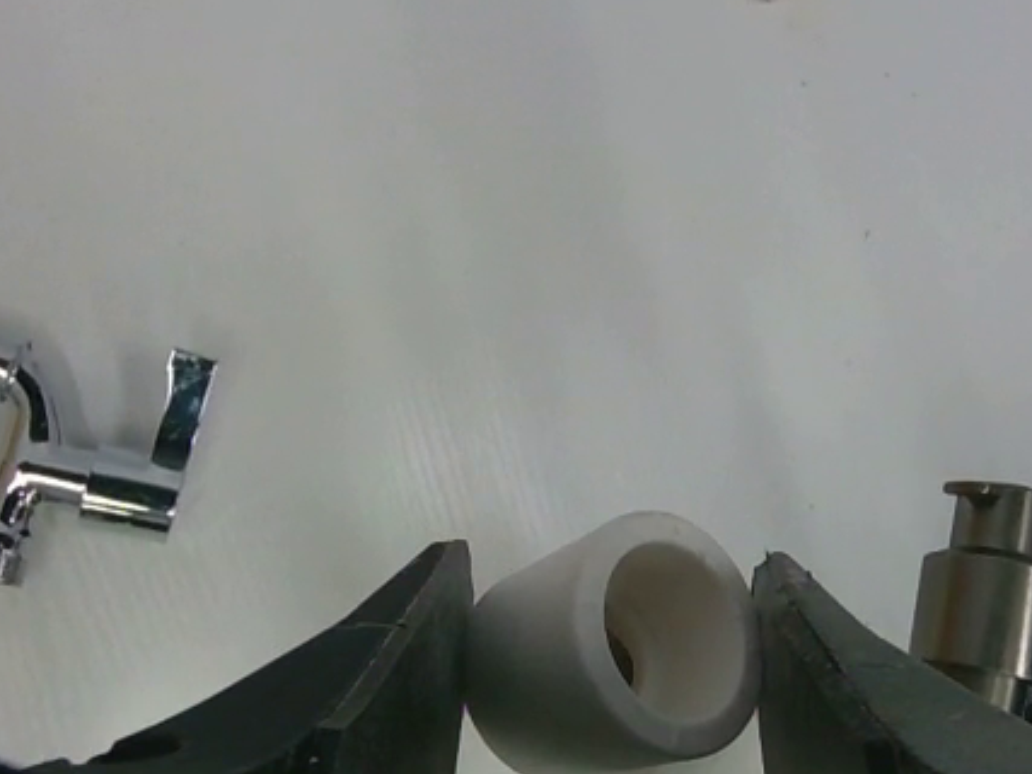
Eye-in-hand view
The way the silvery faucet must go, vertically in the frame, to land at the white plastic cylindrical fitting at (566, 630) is down.
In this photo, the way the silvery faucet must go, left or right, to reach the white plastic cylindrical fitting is right.
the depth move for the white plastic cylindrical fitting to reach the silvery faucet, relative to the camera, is farther
